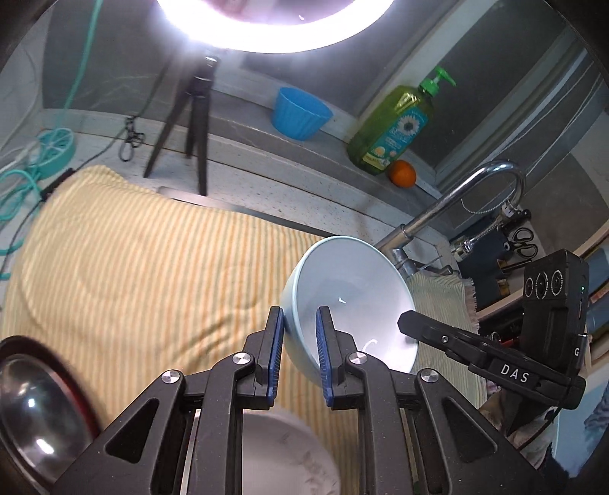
What depth does the camera see point [185, 341] at in inches?
It's 7.7 inches away.

What depth does the camera see point [402, 109] at in inches?
It's 13.3 inches away.

What depth does the camera see point [429, 226] at in inches?
It's 23.6 inches away.

